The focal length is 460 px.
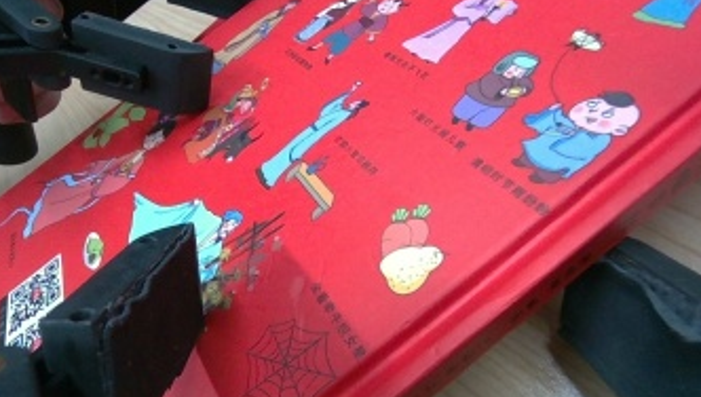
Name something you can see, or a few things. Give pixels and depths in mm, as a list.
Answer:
- top red book (404,144): 94 mm

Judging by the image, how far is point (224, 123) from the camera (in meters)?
0.140

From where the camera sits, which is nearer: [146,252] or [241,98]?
[146,252]

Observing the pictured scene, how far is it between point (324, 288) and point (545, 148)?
0.045 metres

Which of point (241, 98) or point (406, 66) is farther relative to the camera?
point (241, 98)

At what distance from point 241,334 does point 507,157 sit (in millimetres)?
57

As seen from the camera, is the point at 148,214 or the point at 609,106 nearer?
the point at 609,106

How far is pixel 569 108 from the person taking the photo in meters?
0.082

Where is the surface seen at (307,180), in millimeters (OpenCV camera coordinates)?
(-9, -4, 100)

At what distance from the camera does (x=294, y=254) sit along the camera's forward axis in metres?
0.088

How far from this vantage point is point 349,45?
135 mm

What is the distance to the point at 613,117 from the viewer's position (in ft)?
0.253

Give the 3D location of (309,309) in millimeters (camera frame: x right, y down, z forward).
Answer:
(-7, 19, 79)

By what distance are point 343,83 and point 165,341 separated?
0.077m

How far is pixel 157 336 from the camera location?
0.227ft

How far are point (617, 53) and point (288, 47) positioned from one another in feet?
0.345

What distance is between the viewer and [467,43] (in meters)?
0.105

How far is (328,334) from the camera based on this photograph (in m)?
0.075
